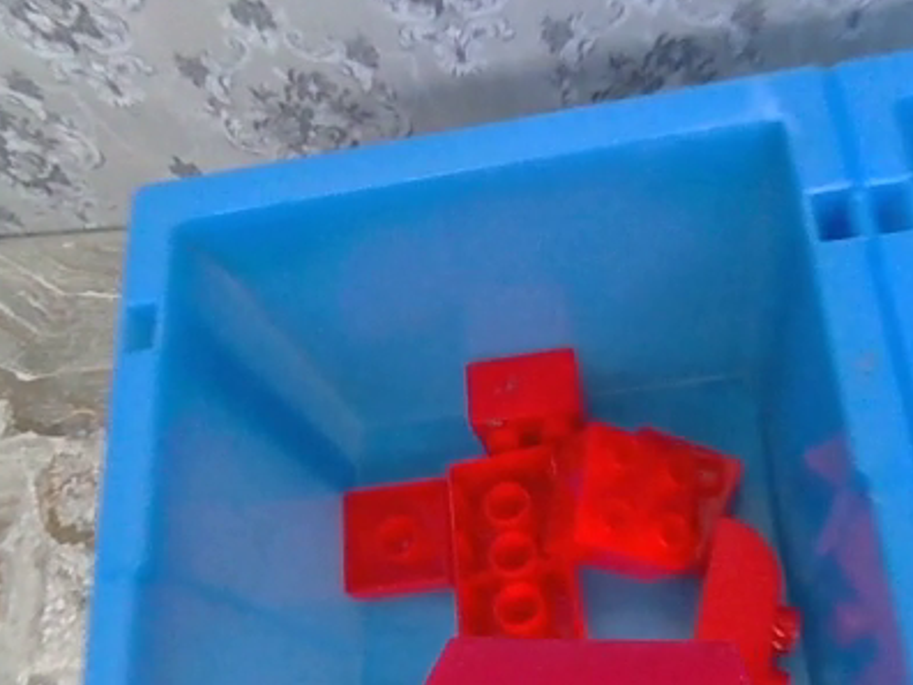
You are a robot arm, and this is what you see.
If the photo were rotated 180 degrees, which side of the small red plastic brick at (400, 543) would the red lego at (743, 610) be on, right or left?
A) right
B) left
B) left
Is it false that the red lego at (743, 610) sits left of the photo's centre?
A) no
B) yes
B) yes
